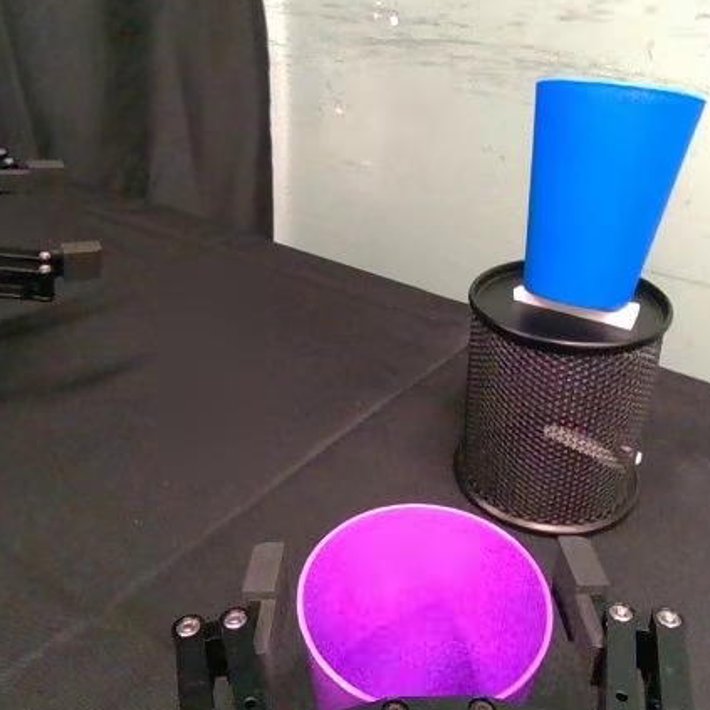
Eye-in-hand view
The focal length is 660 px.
- Let me know the depth of the purple cup at pixel (423, 606). [metres] No need to be exact.
- roughly 0.17 metres
- More than 0.08 metres wide: is that true of the blue cup at pixel (603, 193)?
- no
- Give me the longest visible dimension of the blue cup at pixel (603, 193). [metres] No need to be exact.
- roughly 0.09 metres
